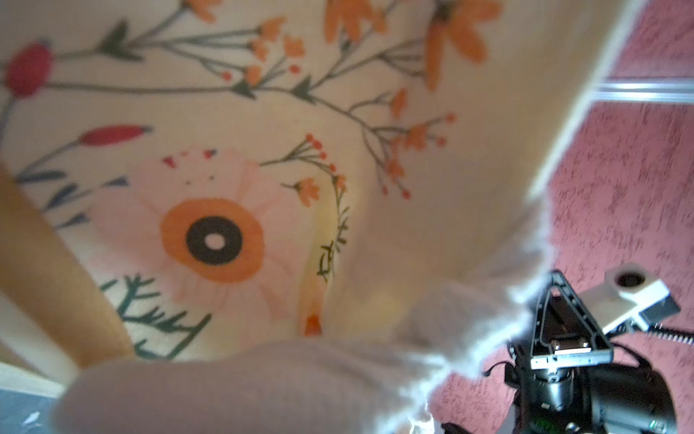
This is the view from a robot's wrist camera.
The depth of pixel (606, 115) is 620 millimeters.
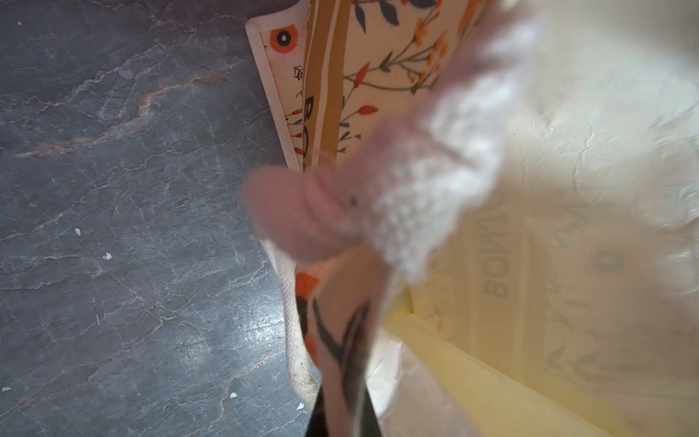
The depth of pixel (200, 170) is 260 millimeters.
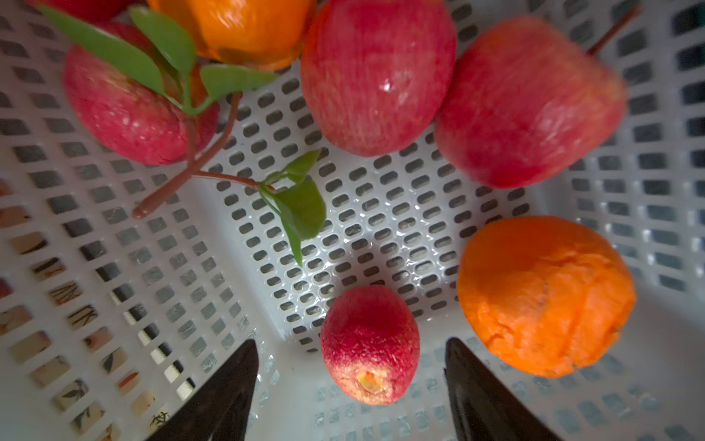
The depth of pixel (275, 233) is 164 millimeters.
